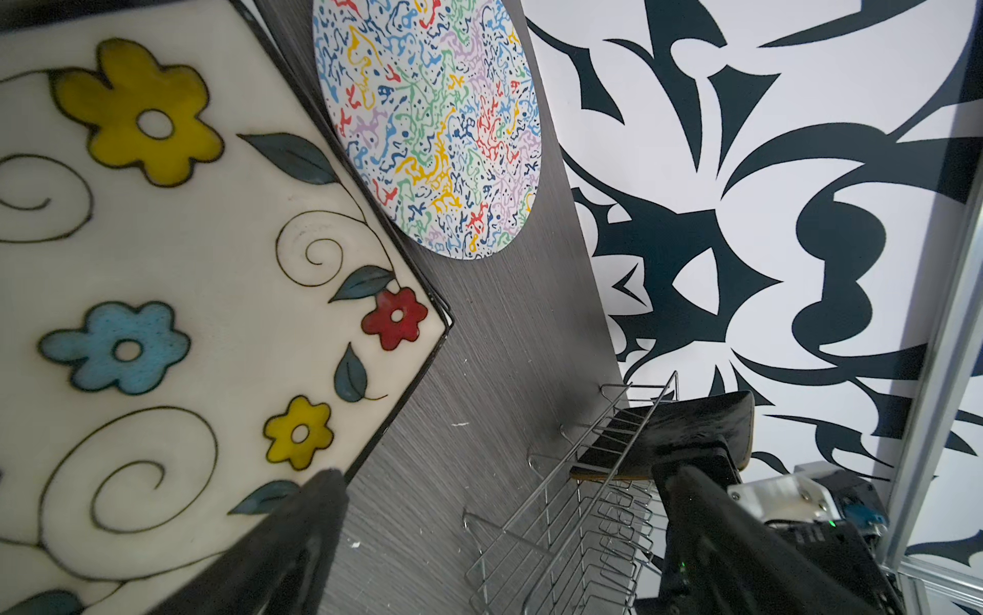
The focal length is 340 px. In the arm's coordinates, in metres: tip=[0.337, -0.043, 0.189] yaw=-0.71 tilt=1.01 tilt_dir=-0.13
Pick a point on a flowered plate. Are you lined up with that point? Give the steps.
Flowered plate: at (223, 316)
Going straight down, the gripper lands at: (281, 404)
Gap right in the picture ≈ -0.025 m
Gap up in the picture ≈ 0.043 m
Picture right, in the arm's axes = (cos(yaw), sin(yaw)) = (cos(-0.71), sin(-0.71)) = (0.758, -0.652)
Picture up, in the arm's axes = (-sin(yaw), cos(yaw)) = (0.652, 0.758)
Move = gap right × picture right + gap up × picture up = -0.025 × (0.758, -0.652) + 0.043 × (0.652, 0.758) = (0.009, 0.049) m
Goal = tip + move = (0.337, -0.043) + (0.009, 0.049) = (0.346, 0.006) m
Length of the move = √(0.009² + 0.049²) = 0.050 m
Lined up (within 0.02 m)? 0.050 ≥ 0.02, so no
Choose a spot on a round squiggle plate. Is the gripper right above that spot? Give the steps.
Round squiggle plate: at (428, 90)
Going straight down, the gripper lands at: (281, 404)
Gap right in the picture ≈ 0.114 m
Gap up in the picture ≈ 0.213 m
Picture right, in the arm's axes = (cos(yaw), sin(yaw)) = (cos(-0.71), sin(-0.71)) = (0.758, -0.652)
Picture up, in the arm's axes = (-sin(yaw), cos(yaw)) = (0.652, 0.758)
Move = gap right × picture right + gap up × picture up = 0.114 × (0.758, -0.652) + 0.213 × (0.652, 0.758) = (0.225, 0.087) m
Goal = tip + move = (0.337, -0.043) + (0.225, 0.087) = (0.562, 0.044) m
Length of the move = √(0.225² + 0.087²) = 0.241 m
Lined up (within 0.02 m)? 0.241 ≥ 0.02, so no
